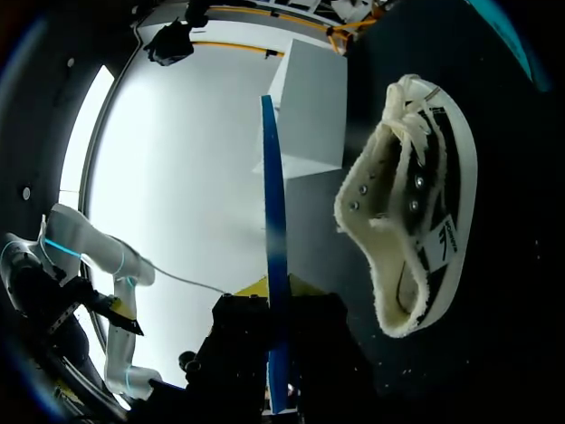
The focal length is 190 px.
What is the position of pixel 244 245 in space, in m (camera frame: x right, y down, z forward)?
(-0.314, 0.284, 1.562)

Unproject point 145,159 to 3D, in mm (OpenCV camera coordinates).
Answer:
(-1186, -445, 1302)

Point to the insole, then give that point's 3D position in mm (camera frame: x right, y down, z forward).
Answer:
[271, 246], at (-5, 15, 83)

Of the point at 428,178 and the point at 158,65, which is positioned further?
the point at 158,65

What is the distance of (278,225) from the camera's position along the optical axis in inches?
3.36

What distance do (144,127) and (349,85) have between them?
1744 millimetres

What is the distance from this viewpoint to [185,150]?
4.597 feet

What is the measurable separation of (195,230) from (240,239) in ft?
1.274

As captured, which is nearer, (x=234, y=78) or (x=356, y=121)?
(x=356, y=121)

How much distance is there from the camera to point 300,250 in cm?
51.7

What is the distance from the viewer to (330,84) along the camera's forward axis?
12.94 inches

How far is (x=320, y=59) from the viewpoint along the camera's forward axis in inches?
12.45

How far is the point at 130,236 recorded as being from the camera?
1296 mm

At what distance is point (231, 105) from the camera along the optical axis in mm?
1467

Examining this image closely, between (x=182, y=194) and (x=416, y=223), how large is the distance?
1.606m

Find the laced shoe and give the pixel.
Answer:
[416, 228]

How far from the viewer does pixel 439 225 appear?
0.332 feet

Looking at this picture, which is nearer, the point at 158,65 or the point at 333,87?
the point at 333,87

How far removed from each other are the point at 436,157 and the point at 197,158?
63.43 inches
